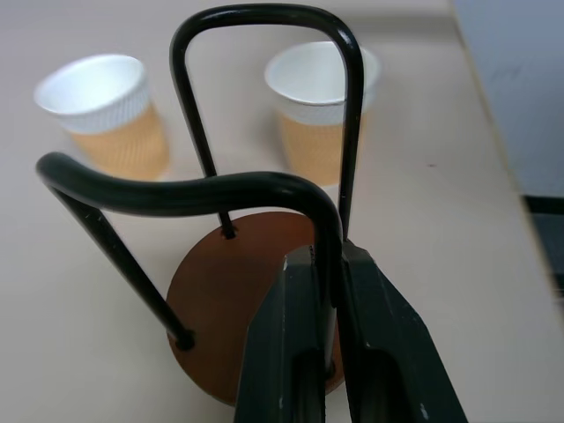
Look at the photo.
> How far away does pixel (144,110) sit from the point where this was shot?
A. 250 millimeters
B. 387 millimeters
A
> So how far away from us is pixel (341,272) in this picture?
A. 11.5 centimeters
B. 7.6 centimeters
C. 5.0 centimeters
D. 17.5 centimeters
B
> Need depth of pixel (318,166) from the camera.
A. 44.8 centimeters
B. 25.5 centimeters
B
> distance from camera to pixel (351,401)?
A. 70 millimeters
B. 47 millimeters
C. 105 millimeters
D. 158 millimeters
A
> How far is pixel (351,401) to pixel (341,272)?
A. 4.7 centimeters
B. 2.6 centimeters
B
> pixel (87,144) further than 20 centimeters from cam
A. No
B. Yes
B
